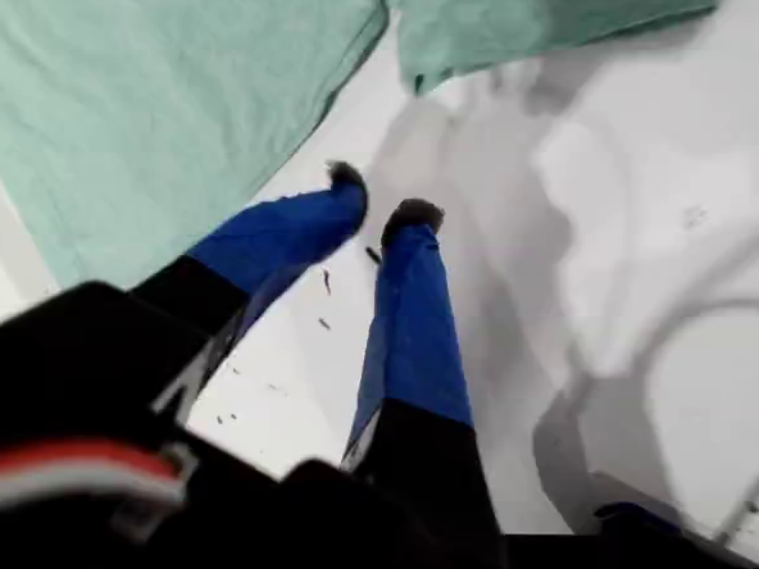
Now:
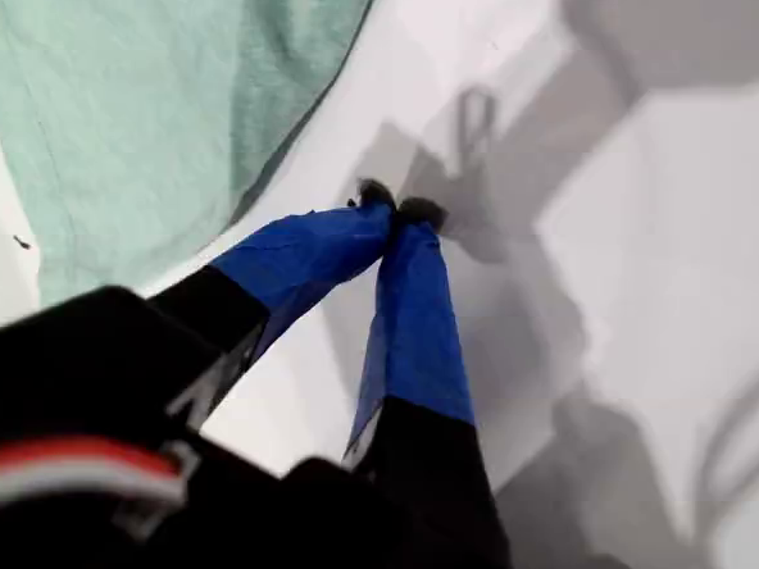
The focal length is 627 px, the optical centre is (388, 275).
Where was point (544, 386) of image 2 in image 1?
[535, 334]
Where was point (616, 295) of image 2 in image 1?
[568, 250]
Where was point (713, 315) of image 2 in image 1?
[639, 247]
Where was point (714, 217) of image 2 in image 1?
[619, 176]
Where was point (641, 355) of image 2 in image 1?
[598, 290]
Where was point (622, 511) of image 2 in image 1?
[617, 414]
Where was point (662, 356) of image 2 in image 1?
[613, 287]
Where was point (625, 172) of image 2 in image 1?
[550, 160]
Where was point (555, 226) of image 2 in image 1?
[513, 211]
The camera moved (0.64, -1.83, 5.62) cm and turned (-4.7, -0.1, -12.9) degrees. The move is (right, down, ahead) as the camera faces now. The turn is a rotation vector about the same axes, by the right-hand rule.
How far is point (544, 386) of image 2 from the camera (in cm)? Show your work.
Same point in image 1: (535, 334)
Lens distortion: small
Without the rotation = (535, 334) rotated by (4.7, 0.1, 12.9) degrees = (524, 314)
Parallax in y = 314 − 386 = -72 px
Pixels from centre = 314 − 275 = 39 px
Depth = (focal length × move down − pixels from centre × move ahead) / parallax = (627 × (-1.83) − 39 × 5.62) / (-72) = (-1147.41 − 219.18) / (-72) = -1366.59 / (-72) = 19.0 cm
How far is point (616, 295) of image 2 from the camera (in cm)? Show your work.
Same point in image 1: (568, 250)
Lens distortion: small
Without the rotation = (568, 250) rotated by (4.7, 0.1, 12.9) degrees = (577, 240)
Parallax in y = 240 − 295 = -55 px
Pixels from centre = 240 − 275 = -35 px
Depth = (focal length × move down − pixels from centre × move ahead) / parallax = (627 × (-1.83) − (-35) × 5.62) / (-55) = (-1147.41 − (-196.7)) / (-55) = -950.71 / (-55) = 17.3 cm
